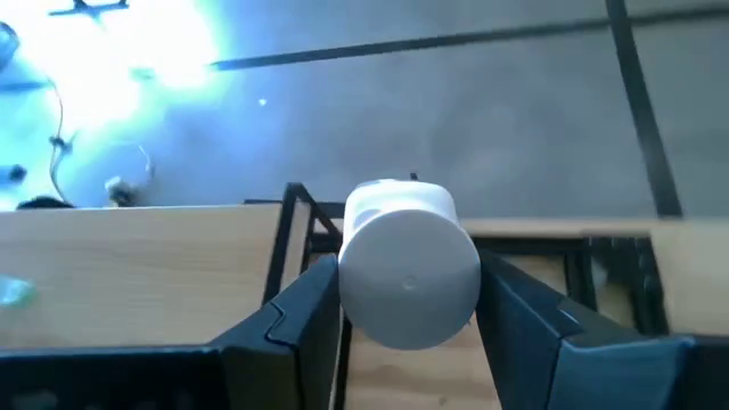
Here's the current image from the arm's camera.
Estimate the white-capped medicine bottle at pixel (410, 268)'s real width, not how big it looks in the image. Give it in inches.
1.4

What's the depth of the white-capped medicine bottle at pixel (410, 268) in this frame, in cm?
9.6

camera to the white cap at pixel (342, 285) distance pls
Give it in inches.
3.8

